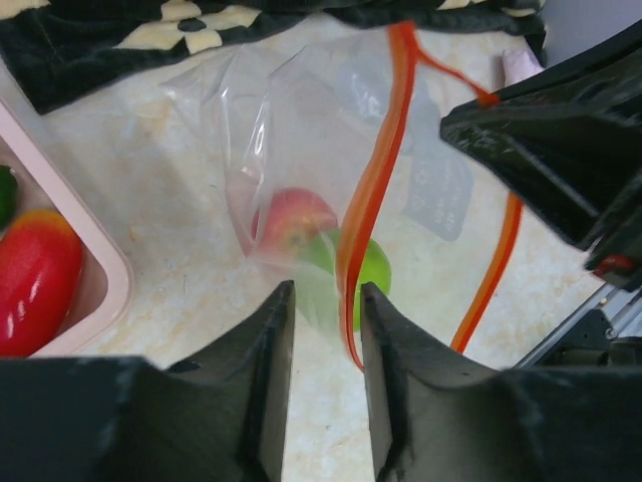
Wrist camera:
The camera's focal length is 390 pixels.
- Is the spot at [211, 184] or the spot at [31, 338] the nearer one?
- The spot at [31, 338]
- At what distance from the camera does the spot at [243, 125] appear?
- About 42.8 centimetres
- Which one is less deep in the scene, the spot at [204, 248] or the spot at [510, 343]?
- The spot at [204, 248]
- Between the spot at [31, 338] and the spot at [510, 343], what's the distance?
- About 49.5 centimetres
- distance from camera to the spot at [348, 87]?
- About 47.6 centimetres
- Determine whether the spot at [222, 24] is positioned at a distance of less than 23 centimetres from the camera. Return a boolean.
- False
